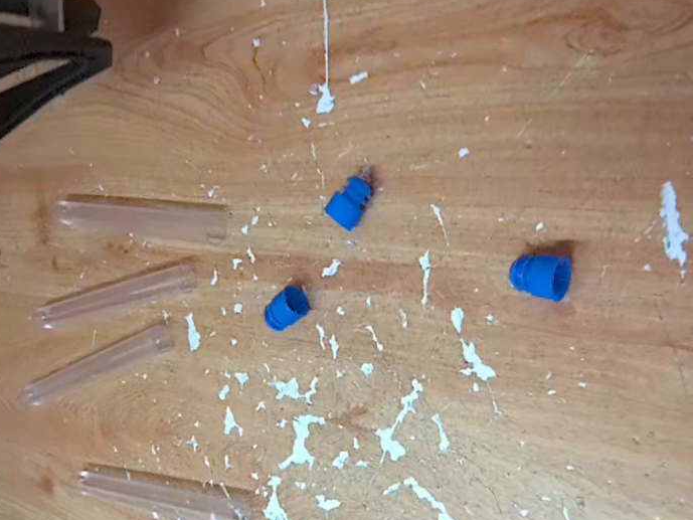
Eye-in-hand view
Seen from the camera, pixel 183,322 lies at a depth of 39.6 centimeters.
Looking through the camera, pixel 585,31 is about 27.6 centimeters away.
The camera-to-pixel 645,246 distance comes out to 25.0 centimeters.
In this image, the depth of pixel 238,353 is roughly 36.6 centimeters.
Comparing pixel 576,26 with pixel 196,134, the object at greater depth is pixel 196,134.
